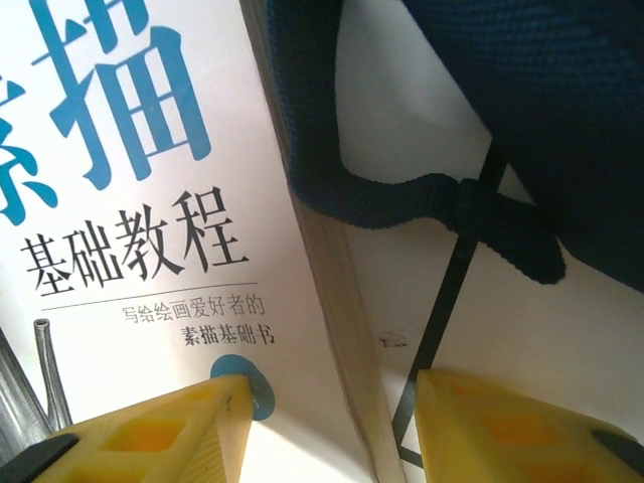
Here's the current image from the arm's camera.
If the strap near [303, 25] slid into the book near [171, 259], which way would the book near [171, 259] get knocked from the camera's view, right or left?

left

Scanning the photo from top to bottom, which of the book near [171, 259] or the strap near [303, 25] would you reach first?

the strap

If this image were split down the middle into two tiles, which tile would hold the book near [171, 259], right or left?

left

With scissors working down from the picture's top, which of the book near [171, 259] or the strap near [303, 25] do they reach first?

the strap

